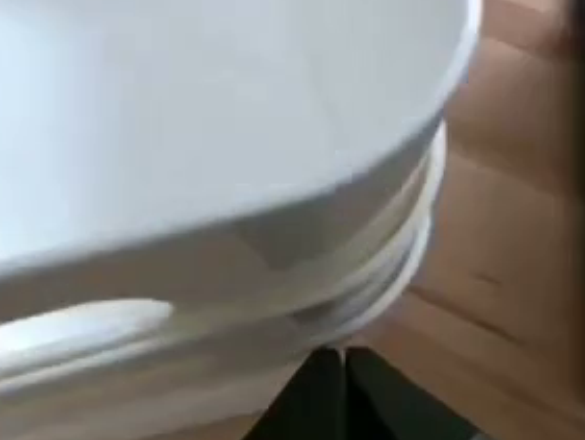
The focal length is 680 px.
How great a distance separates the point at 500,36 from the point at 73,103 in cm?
14.1

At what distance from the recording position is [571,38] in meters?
0.224

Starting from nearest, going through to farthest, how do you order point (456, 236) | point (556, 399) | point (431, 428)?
point (431, 428), point (556, 399), point (456, 236)

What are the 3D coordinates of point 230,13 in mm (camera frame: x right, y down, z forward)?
(-21, -68, 226)

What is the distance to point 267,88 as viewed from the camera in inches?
8.34

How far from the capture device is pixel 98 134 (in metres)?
0.211

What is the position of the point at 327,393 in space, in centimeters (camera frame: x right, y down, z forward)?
(0.4, 2.2, 8.4)

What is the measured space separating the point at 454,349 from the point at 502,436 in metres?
0.026

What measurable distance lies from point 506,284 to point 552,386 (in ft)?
0.100

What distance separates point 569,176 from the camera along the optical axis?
205 millimetres

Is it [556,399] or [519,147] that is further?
[519,147]

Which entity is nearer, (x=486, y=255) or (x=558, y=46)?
(x=486, y=255)

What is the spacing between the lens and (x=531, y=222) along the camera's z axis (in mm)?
201

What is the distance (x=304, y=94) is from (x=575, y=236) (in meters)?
0.090

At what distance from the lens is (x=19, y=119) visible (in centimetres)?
21.4

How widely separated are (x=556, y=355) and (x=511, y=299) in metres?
0.019

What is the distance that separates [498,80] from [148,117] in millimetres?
113

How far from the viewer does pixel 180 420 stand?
0.168 m

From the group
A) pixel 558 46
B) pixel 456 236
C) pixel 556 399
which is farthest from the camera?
pixel 558 46

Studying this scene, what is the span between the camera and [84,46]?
0.225m

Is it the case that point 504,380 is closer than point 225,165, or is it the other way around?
point 504,380

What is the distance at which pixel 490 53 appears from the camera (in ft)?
0.734

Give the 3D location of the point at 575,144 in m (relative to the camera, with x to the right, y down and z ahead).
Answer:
(0.087, -0.023, 0.209)
